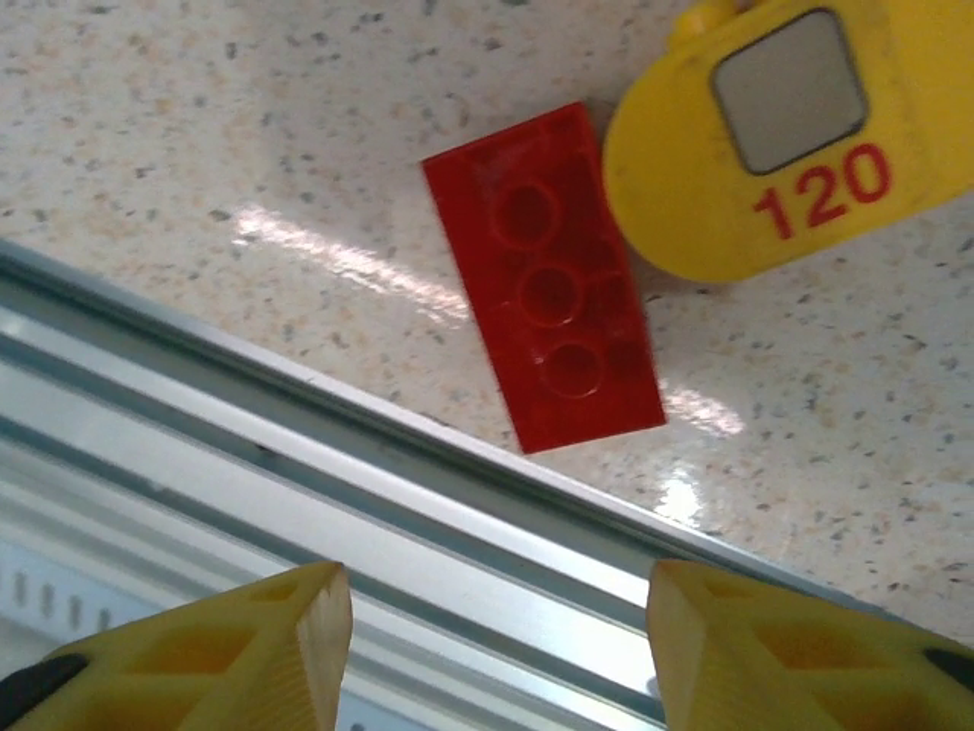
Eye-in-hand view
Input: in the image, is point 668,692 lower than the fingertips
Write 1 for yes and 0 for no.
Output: 1
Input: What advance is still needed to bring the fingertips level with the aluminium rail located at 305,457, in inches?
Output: Around 2.9 inches
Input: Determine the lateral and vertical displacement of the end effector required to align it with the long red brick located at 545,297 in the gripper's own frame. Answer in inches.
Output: Right: 0.4 inches, up: 1.3 inches
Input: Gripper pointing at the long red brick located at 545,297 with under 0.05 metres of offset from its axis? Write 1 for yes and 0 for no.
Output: 1
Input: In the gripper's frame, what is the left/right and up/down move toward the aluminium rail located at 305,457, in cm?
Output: Left: 5.4 centimetres, down: 2.5 centimetres
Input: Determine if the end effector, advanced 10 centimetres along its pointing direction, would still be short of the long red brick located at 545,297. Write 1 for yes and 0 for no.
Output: 0
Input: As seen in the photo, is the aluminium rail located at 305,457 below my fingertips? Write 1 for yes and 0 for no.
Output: 0
